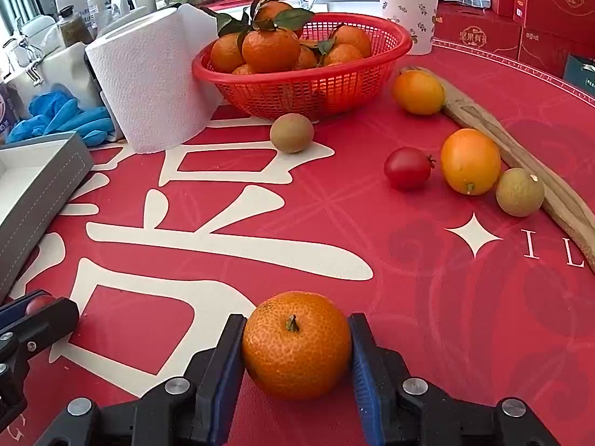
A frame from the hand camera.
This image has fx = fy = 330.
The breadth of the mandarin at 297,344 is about 3.4 centimetres.
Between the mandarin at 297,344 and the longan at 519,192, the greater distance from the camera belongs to the longan.
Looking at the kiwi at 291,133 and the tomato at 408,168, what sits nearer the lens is the tomato.
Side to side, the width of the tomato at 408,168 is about 2.4 centimetres.
